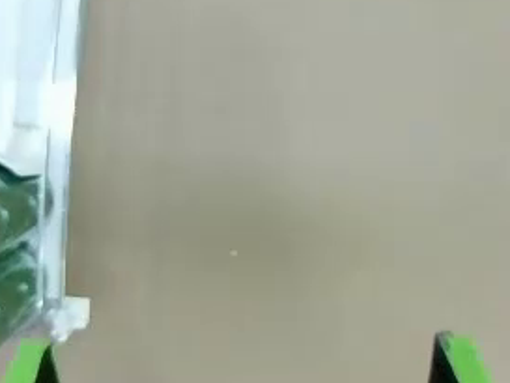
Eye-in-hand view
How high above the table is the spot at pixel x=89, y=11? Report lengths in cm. 0.0
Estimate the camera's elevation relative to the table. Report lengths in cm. 42.4
